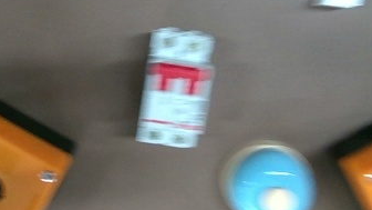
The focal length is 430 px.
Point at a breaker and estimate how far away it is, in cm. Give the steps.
Location: (175, 88)
Edge pixels: (168, 146), (186, 31)
Size in the image = √((186 − 168)² + (146 − 31)²) = 116 px
Physical size ≈ 7.6 cm
Depth = focal length × physical size / size in the image = 430 × 7.6 / 116 = 28.2 cm
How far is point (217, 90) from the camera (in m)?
0.331
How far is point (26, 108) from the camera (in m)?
0.339
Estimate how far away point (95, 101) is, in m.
0.336
